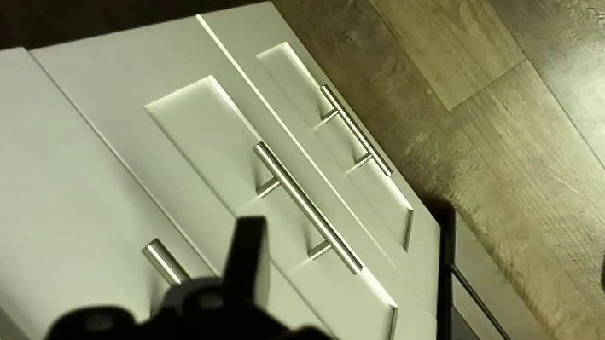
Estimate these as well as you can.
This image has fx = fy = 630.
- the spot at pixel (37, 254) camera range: 0.344 m.
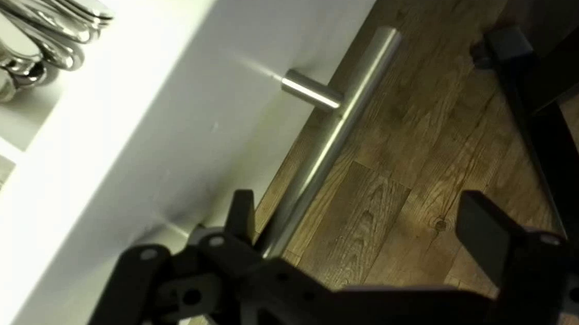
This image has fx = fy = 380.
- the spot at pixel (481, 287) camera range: 0.824 m.
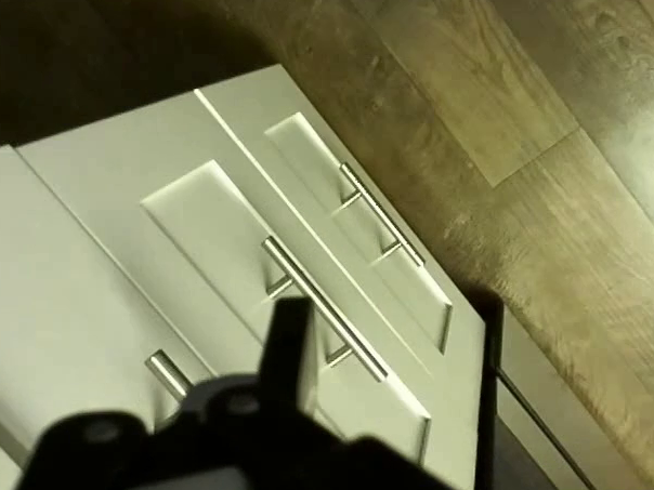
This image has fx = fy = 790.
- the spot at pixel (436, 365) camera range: 0.895 m.
